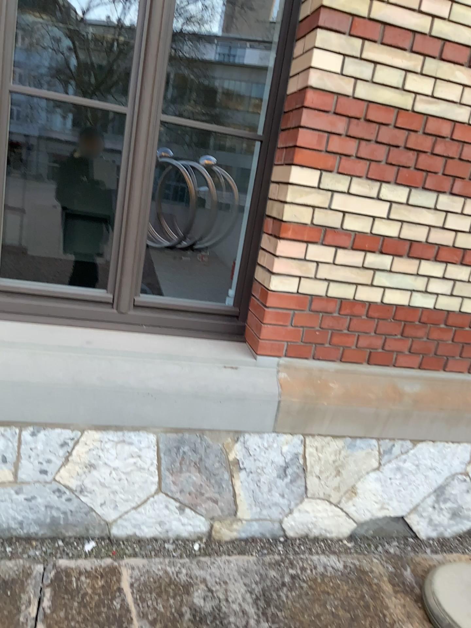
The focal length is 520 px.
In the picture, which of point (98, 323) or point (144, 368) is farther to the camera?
point (98, 323)

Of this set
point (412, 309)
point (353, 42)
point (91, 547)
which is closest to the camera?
point (353, 42)

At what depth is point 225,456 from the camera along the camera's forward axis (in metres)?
2.19

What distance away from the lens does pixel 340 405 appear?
2.26 m

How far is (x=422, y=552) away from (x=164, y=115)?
7.43 ft

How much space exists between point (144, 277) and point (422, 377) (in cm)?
134

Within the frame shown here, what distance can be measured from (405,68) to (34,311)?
5.80 ft

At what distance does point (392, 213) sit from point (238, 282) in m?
0.73

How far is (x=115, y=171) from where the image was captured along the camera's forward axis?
2.14m

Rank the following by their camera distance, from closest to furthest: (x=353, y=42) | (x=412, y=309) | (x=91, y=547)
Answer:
(x=353, y=42) → (x=91, y=547) → (x=412, y=309)

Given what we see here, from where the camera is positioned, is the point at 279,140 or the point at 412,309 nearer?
the point at 279,140

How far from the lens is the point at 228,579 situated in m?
2.05

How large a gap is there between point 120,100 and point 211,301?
932 mm

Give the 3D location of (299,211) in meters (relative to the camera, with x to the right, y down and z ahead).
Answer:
(0.26, -0.39, 2.09)

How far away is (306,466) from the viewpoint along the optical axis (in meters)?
2.29

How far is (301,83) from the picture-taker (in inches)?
79.9

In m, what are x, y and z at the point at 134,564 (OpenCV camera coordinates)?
(-0.39, 1.01, 2.04)

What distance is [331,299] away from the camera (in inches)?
86.8

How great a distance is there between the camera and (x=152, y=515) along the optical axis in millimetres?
2191

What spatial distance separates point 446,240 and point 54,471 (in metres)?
1.88

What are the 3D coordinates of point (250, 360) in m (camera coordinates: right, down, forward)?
(0.07, 0.23, 2.21)

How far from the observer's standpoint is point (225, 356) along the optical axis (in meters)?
2.21

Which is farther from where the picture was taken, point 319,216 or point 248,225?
point 248,225
